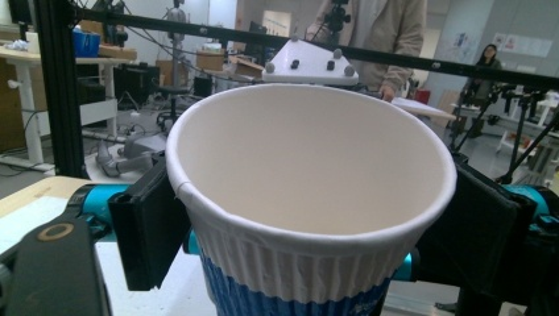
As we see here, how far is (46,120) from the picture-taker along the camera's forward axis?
1827mm

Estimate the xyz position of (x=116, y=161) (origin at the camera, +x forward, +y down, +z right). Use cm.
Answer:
(187.6, 2.3, -107.4)

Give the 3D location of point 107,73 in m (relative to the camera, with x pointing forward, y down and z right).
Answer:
(2.475, -0.740, -1.501)

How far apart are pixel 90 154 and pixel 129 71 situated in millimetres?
1683

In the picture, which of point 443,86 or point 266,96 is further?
point 443,86

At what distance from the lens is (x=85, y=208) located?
0.074 meters

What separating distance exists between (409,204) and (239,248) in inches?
2.00

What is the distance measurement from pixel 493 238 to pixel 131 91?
3990 mm

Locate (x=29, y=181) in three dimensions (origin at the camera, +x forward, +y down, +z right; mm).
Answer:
(1708, 140, -1506)

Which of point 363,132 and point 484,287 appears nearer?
point 484,287

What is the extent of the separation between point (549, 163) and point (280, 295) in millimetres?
2151

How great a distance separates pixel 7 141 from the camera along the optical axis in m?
2.025

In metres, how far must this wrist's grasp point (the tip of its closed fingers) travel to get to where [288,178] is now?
0.006

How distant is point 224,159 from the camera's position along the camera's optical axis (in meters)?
0.097

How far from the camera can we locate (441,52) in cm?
443.9

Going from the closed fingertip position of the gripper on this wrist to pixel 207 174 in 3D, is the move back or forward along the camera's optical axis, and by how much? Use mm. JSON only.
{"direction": "back", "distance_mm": 23}

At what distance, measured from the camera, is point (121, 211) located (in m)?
0.066

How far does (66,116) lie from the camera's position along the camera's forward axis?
3.751 ft

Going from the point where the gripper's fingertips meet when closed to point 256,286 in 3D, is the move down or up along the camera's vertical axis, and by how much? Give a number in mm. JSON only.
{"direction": "down", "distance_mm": 20}

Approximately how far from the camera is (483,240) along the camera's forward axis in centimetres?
7.2

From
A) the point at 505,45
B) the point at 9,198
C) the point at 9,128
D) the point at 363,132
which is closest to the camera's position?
the point at 363,132

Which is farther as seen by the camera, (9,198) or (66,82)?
(66,82)

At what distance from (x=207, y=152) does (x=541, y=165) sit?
2.163 metres

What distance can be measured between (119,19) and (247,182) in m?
1.193

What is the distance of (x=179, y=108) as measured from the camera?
11.945ft

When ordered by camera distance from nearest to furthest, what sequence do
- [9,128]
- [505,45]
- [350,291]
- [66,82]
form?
[350,291], [66,82], [9,128], [505,45]

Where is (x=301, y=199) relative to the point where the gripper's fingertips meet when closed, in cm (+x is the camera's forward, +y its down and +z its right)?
(0.5, 1.0, -0.1)
